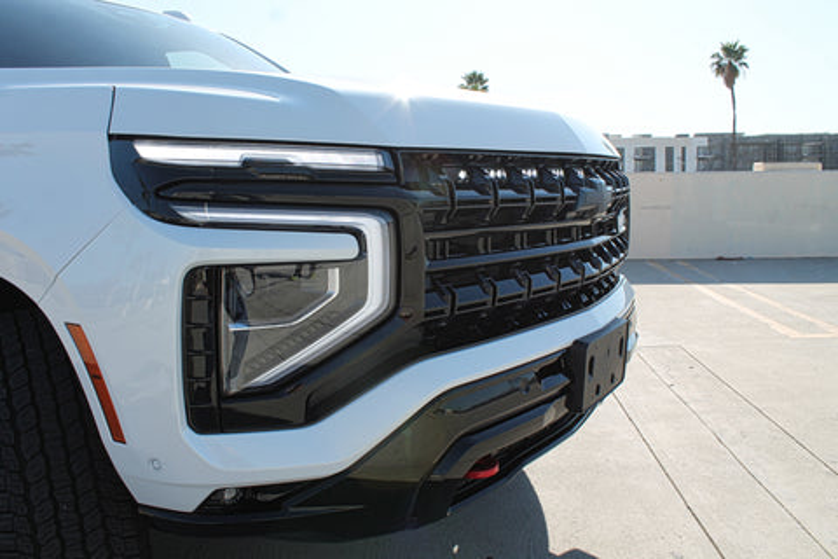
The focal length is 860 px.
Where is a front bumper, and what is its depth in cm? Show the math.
Position in the image: (247, 460)
Endpoints: (68, 345), (624, 313)
Size in the image = √((624 − 68)² + (345 − 313)²) = 557 px
Real size ≈ 97.4 cm
Distance = focal length × real size ÷ size in the image = 860 × 97.4 ÷ 557 = 150.4 cm
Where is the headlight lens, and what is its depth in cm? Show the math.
Position in the image: (262, 156)
Endpoints: (135, 147), (391, 161)
Size in the image = √((391 − 135)² + (161 − 147)²) = 256 px
Real size ≈ 44.6 cm
Distance = focal length × real size ÷ size in the image = 860 × 44.6 ÷ 256 = 149.8 cm
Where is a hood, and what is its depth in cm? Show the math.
Position in the image: (330, 116)
Endpoints: (116, 95), (608, 142)
Size in the image = √((608 − 116)² + (142 − 95)²) = 494 px
Real size ≈ 90.7 cm
Distance = focal length × real size ÷ size in the image = 860 × 90.7 ÷ 494 = 157.9 cm
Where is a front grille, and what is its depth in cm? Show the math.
Position in the image: (514, 240)
Endpoints: (426, 261), (627, 210)
Size in the image = √((627 − 426)² + (261 − 210)²) = 207 px
Real size ≈ 43.3 cm
Distance = focal length × real size ÷ size in the image = 860 × 43.3 ÷ 207 = 179.9 cm
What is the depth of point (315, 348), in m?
1.547
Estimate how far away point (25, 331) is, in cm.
161.0
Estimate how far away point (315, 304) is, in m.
1.540
